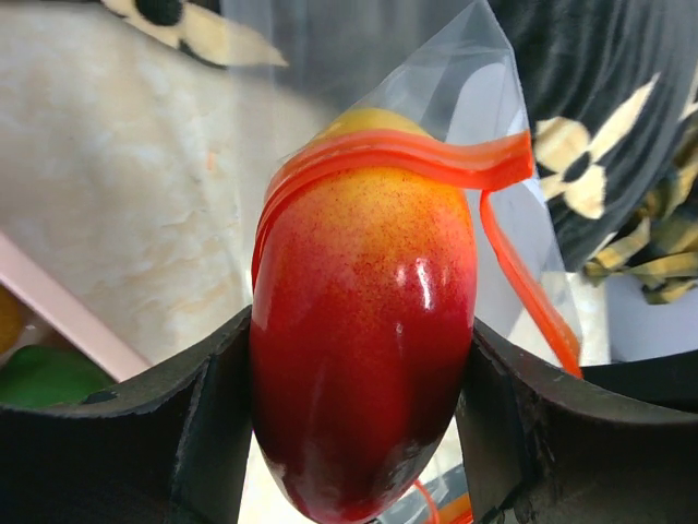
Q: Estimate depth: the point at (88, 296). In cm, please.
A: 28.4 cm
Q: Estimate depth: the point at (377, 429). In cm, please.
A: 10.0 cm
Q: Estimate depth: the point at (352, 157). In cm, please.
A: 10.0 cm
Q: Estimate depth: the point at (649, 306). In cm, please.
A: 69.6 cm
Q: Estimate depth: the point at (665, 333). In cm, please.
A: 68.3 cm
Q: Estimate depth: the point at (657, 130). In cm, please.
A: 39.4 cm
